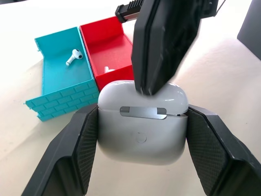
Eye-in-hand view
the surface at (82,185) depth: 65 millimetres
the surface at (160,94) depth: 86 millimetres
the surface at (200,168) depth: 76 millimetres
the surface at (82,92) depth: 240 millimetres
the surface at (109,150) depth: 90 millimetres
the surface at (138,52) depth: 82 millimetres
